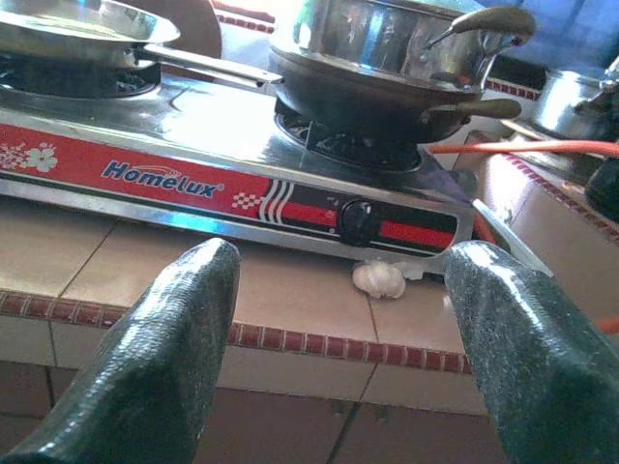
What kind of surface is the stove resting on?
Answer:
It is resting on a tiled kitchen counter with a dark red trim along the edge.
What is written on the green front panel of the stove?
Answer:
The front panel is actually red, and it says Homelux.
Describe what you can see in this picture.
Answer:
A gas stove sits on a kitchen counter with a pan on the left and stacked pots on the right. A white bulb of garlic lies in front of the stove, and an orange hose runs off to the right. Two dark gripper fingers reach in from the bottom of the view.
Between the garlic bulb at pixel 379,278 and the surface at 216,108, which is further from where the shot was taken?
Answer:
It would be the surface at 216,108.
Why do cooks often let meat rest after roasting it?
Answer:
So it keeps more of its juices.
